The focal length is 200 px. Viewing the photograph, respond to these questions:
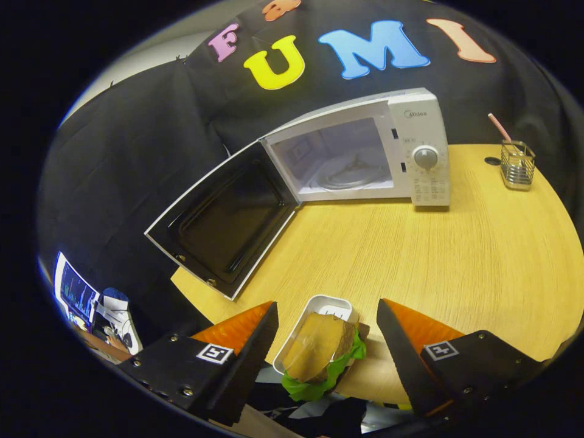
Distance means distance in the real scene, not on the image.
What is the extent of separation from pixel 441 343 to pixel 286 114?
3.249ft

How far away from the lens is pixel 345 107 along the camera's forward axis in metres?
0.287

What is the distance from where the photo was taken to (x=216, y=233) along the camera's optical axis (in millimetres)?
393

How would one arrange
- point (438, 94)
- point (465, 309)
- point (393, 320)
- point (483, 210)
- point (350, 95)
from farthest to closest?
point (350, 95), point (438, 94), point (483, 210), point (465, 309), point (393, 320)

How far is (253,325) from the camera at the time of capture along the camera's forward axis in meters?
0.104

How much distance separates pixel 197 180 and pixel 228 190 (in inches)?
31.59

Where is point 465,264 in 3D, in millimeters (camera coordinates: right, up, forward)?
(256, -77, 208)

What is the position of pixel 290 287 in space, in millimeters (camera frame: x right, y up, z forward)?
(-7, -152, 367)

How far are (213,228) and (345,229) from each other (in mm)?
278

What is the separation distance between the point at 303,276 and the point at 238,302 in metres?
0.174

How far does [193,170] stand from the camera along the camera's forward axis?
40.76 inches

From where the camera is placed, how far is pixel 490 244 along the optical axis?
0.199 metres

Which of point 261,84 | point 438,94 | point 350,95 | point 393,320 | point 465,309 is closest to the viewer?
point 393,320

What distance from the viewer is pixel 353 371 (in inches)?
7.13

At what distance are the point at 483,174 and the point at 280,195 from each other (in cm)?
54.2

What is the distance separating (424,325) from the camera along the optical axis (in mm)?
79

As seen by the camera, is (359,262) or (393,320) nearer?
(393,320)

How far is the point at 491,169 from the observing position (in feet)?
0.989

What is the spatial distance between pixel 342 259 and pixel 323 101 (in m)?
0.729

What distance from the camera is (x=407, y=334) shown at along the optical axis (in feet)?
0.245

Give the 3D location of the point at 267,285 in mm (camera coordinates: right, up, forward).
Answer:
(-57, -161, 404)

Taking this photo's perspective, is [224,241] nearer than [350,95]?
Yes

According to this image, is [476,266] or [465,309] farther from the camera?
[476,266]
